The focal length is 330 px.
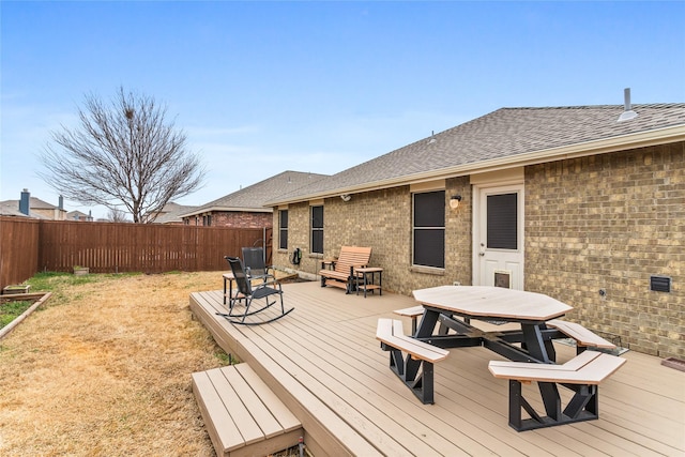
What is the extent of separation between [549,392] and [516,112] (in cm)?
701

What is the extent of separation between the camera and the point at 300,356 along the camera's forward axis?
3.38 meters

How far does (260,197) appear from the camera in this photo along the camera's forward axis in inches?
683

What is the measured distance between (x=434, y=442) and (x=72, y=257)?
555 inches

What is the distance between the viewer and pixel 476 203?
528 cm

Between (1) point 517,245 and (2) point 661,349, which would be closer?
(2) point 661,349

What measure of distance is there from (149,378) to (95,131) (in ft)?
56.9

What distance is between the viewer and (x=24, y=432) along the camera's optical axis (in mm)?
2688

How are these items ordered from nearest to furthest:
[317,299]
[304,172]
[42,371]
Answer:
1. [42,371]
2. [317,299]
3. [304,172]

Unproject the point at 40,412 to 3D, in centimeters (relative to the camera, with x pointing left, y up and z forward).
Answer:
(276, -168, 300)

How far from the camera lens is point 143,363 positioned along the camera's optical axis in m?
4.19

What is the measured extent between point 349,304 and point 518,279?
2.73 metres

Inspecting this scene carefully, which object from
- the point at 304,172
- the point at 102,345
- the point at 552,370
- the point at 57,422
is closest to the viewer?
the point at 552,370

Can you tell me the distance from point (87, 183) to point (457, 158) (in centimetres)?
1892

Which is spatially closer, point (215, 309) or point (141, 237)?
point (215, 309)

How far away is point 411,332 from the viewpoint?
415cm

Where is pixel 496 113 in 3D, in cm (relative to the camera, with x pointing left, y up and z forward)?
(-383, 286, 819)

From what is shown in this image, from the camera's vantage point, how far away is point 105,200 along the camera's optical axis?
17766mm

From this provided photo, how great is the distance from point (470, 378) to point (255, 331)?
2.68 metres

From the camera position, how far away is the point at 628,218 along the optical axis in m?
3.58

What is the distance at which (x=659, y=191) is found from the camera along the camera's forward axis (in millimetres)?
3361

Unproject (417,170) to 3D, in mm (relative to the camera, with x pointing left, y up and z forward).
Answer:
(-1424, 1091, 6195)

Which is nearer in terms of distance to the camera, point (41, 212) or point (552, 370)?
point (552, 370)
